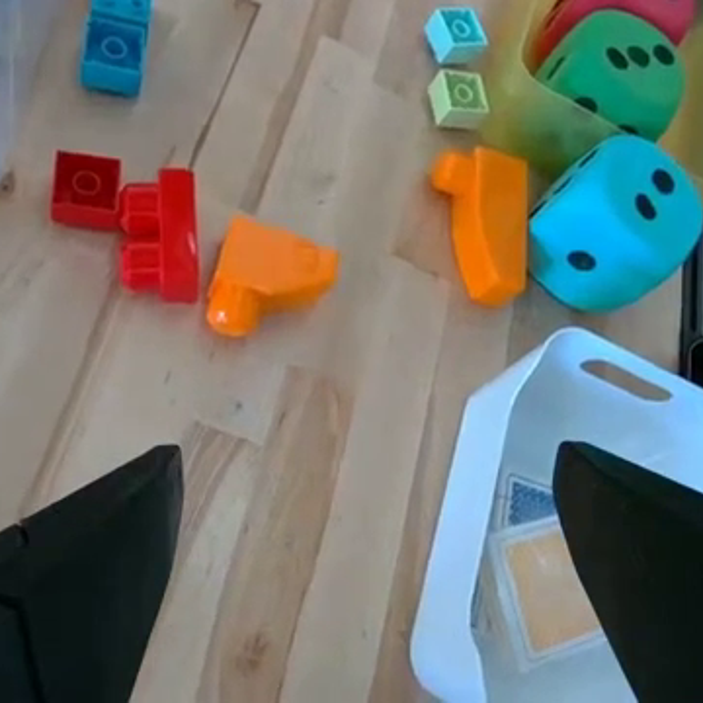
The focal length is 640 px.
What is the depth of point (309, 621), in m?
0.32
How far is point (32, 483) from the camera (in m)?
0.29
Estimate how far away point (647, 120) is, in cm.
40.3
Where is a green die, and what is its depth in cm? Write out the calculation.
Location: (612, 67)
Opposite edges: (567, 37), (678, 102)
Apparent span = sqrt((678 - 567)^2 + (102 - 37)^2) = 129 px
Actual span ≈ 8.2 cm
Distance = focal length * actual span / apparent span = 640 * 8.2 / 129 = 40.7 cm
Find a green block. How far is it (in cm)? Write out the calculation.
Location: (455, 90)
Opposite edges: (457, 71), (457, 127)
Apparent span = 127 - 71 = 56 px
Actual span ≈ 3.9 cm
Distance = focal length * actual span / apparent span = 640 * 3.9 / 56 = 44.6 cm
